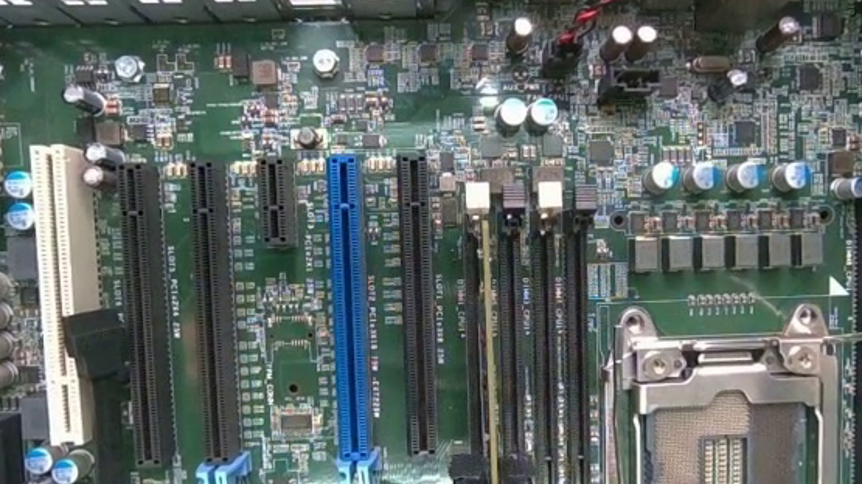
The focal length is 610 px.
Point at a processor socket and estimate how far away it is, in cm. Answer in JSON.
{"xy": [726, 442], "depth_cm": 19.4}
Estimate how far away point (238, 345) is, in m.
0.189
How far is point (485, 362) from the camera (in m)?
0.190
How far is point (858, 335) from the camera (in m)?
0.179
